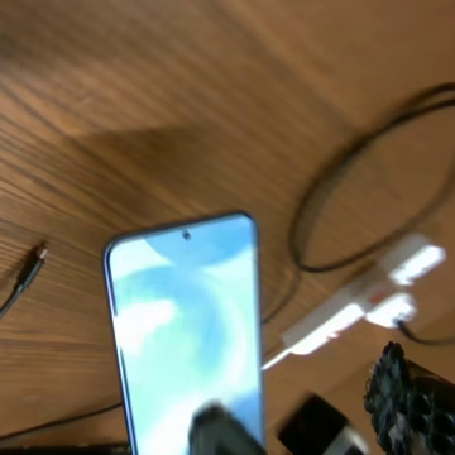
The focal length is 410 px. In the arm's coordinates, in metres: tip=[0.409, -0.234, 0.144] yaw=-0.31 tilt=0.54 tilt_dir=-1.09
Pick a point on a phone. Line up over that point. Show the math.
Phone: pixel (180, 267)
Spot straight below the gripper: (54, 75)
Offset right in the picture ≈ 0.028 m
Offset up in the picture ≈ -0.055 m
Picture right, in the arm's axes = (cos(yaw), sin(yaw)) = (cos(-0.31), sin(-0.31)) = (0.952, -0.305)
Picture up, in the arm's axes = (-sin(yaw), cos(yaw)) = (0.305, 0.952)
Move = offset right × picture right + offset up × picture up = 0.028 × (0.952, -0.305) + (-0.055) × (0.305, 0.952) = (0.010, -0.061) m
New position = tip + move = (0.409, -0.234) + (0.010, -0.061) = (0.419, -0.295) m
Length of the move = √(0.010² + (-0.061)²) = 0.062 m
Lined up before the move (within 0.02 m)? 0.062 ≥ 0.02, so no
